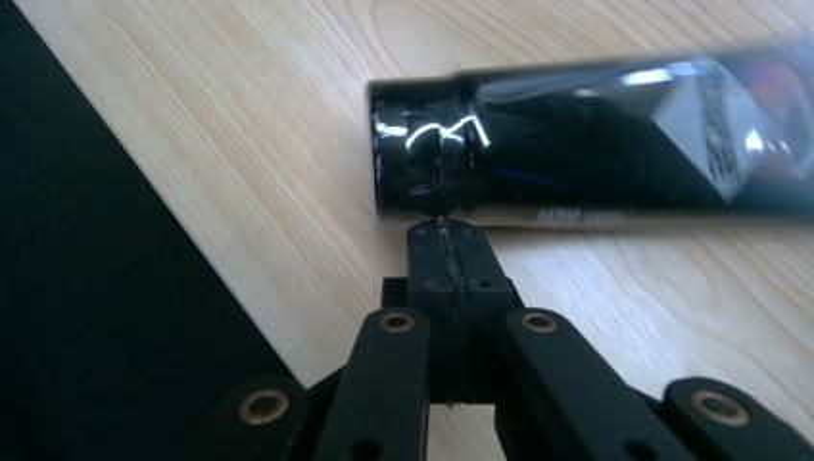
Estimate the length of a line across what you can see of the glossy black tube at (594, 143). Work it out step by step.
Real size ~ 4.1 cm
Edges: (591, 65), (597, 220)
Size in the image = sqrt((597 - 591)**2 + (220 - 65)**2) = 155 px
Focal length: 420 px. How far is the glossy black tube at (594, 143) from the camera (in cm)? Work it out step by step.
Distance from the camera = focal length * real size / size in the image = 420 * 4.1 / 155 = 11.1 cm
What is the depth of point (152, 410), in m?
0.127
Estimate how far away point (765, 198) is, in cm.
10.9
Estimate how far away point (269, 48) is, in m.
0.147
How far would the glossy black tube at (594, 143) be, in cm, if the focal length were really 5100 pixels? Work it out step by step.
Distance from the camera = focal length * real size / size in the image = 5100 * 4.1 / 155 = 134.9 cm
